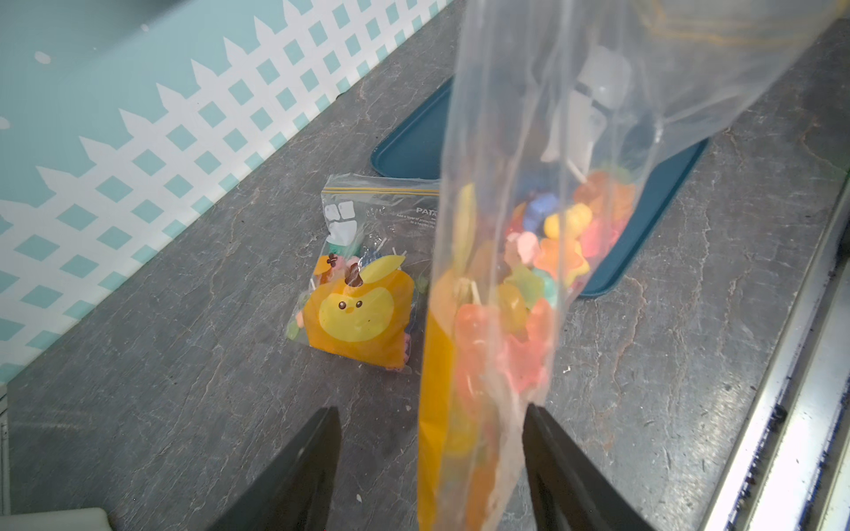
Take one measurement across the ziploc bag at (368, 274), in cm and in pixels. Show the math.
Physical span: about 19.6 cm
Edges: (347, 356), (393, 178)
Apparent span = sqrt((393 - 347)^2 + (356 - 178)^2) = 184 px
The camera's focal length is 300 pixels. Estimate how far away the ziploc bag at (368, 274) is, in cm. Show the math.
Distance = focal length * physical span / apparent span = 300 * 19.6 / 184 = 32.0 cm
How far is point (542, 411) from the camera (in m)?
0.09
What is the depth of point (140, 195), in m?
0.48
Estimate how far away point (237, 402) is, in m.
0.34
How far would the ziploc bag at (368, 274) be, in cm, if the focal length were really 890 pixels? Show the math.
Distance = focal length * physical span / apparent span = 890 * 19.6 / 184 = 94.8 cm
